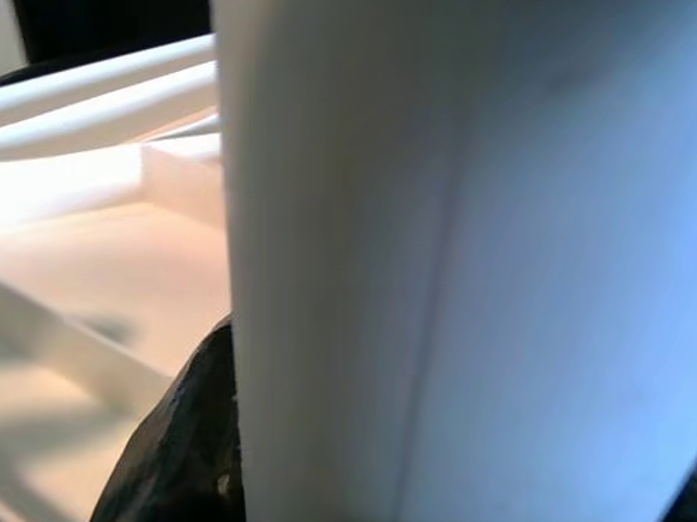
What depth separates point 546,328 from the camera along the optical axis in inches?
2.01

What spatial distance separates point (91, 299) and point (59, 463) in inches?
3.10

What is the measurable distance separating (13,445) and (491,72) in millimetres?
183

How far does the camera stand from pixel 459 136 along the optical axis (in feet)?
0.15

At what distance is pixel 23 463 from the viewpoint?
16.5 cm

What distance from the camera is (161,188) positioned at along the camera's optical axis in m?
0.30

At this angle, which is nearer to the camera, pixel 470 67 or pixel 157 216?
pixel 470 67

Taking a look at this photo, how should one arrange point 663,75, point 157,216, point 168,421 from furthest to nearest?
1. point 157,216
2. point 168,421
3. point 663,75

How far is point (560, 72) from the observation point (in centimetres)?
4.4

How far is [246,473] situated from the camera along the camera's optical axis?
0.201 ft

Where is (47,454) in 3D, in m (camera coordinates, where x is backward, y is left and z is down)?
(-0.169, 0.091, 0.058)

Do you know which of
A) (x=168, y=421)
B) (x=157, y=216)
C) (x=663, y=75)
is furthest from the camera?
(x=157, y=216)

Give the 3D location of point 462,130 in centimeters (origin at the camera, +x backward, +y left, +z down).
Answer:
(-4.6, -0.9, -1.1)

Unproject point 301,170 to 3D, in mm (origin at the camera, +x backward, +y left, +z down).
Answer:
(-52, 4, -8)

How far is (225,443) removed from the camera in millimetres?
63

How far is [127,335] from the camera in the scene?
8.40 inches

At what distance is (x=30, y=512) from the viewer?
0.15 metres

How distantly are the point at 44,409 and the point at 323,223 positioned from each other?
17.1 centimetres

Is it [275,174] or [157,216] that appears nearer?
[275,174]

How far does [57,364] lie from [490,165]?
0.19 metres
